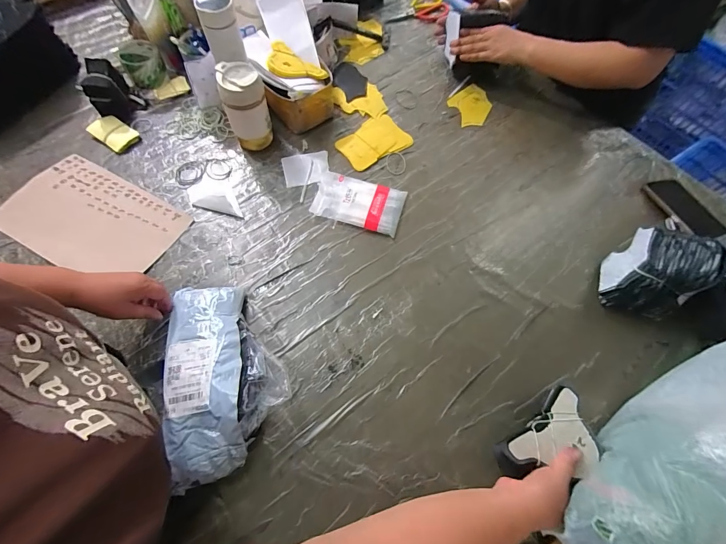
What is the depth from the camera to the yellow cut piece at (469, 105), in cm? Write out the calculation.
Edges: (461, 89), (483, 124)
Actual size across the line of sight ~ 10.3 cm
Apparent size = sqrt((483 - 461)**2 + (124 - 89)**2) = 41 px
Focal length ~ 340 px
Distance from the camera = focal length * actual size / apparent size = 340 * 10.3 / 41 = 85.4 cm
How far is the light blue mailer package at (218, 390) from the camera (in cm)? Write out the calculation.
Edges: (222, 286), (228, 475)
Actual size across the line of sight ~ 28.9 cm
Apparent size = sqrt((228 - 222)**2 + (475 - 286)**2) = 189 px
Distance from the camera = focal length * actual size / apparent size = 340 * 28.9 / 189 = 52.0 cm
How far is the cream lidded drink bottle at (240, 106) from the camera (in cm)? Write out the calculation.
Edges: (235, 61), (253, 151)
Actual size across the line of sight ~ 18.9 cm
Apparent size = sqrt((253 - 235)**2 + (151 - 61)**2) = 92 px
Distance from the camera = focal length * actual size / apparent size = 340 * 18.9 / 92 = 69.8 cm
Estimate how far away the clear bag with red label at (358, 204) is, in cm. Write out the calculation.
Edges: (317, 191), (401, 215)
Actual size across the line of sight ~ 18.0 cm
Apparent size = sqrt((401 - 317)**2 + (215 - 191)**2) = 87 px
Distance from the camera = focal length * actual size / apparent size = 340 * 18.0 / 87 = 70.3 cm
